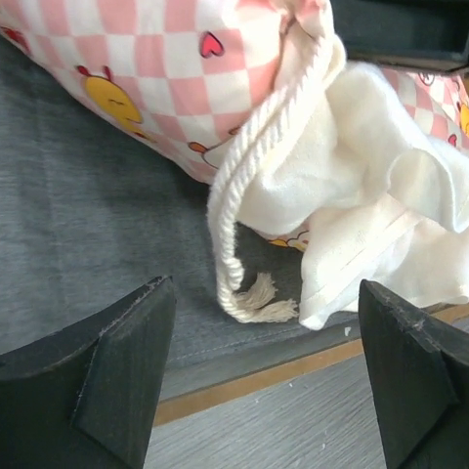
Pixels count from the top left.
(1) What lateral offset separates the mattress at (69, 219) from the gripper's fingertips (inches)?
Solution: Left: 4.5 in
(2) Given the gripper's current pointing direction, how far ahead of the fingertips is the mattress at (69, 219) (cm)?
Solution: 8.1 cm
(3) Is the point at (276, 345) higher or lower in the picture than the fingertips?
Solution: Lower
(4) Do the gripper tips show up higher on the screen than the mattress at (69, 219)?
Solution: No
